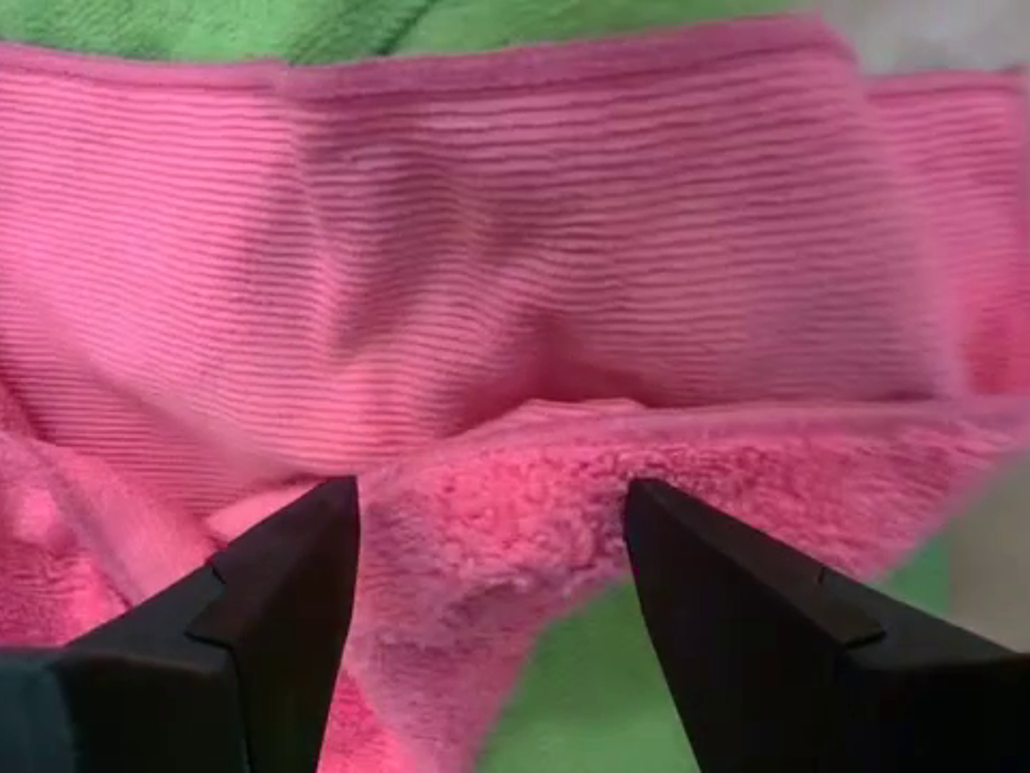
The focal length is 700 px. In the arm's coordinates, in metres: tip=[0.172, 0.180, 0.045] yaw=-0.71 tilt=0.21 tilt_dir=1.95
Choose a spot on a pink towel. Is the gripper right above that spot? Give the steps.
Pink towel: pixel (507, 278)
Spot straight below the gripper: (507, 491)
Offset right in the image ≈ -0.001 m
Offset up in the image ≈ 0.035 m
Image right, in the arm's axes = (cos(yaw), sin(yaw)) = (cos(-0.71), sin(-0.71)) = (0.758, -0.652)
Image up, in the arm's axes = (-sin(yaw), cos(yaw)) = (0.652, 0.758)
Move = offset right × image right + offset up × image up = -0.001 × (0.758, -0.652) + 0.035 × (0.652, 0.758) = (0.022, 0.027) m
Goal = tip + move = (0.172, 0.180) + (0.022, 0.027) = (0.194, 0.207) m
Length of the move = √(0.022² + 0.027²) = 0.035 m
Lined up (within 0.02 m)? 0.035 ≥ 0.02, so no
